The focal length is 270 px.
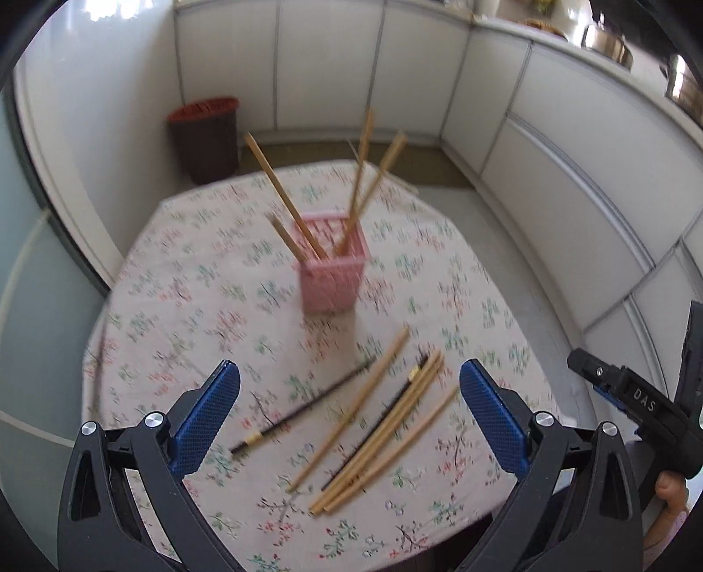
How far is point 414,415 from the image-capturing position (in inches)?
11.00

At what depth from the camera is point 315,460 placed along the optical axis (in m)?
0.24

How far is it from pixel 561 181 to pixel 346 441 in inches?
34.16

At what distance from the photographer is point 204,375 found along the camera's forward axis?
27.3 cm

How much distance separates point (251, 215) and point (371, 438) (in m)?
0.38

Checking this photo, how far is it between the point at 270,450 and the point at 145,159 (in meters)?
0.85

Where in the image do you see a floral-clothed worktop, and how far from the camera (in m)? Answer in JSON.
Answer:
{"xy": [184, 308], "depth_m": 0.318}

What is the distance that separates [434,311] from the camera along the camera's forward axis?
36.2 centimetres

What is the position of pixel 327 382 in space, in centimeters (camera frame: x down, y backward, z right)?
(10.6, -29.2, -2.7)

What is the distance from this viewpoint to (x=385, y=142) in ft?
3.91

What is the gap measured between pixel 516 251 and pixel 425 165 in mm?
570

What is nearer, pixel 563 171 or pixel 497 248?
pixel 563 171

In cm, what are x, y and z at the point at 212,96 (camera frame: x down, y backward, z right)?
(-78.4, -79.5, -56.9)

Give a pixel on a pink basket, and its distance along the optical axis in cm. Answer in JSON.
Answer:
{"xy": [331, 273], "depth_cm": 27.6}

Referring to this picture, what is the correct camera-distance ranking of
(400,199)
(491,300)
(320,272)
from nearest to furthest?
(320,272)
(491,300)
(400,199)

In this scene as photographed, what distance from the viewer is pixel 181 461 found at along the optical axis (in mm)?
54

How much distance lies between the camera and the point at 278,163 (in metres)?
1.00

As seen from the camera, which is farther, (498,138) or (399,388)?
(498,138)

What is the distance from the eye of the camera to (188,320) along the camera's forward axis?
1.016ft
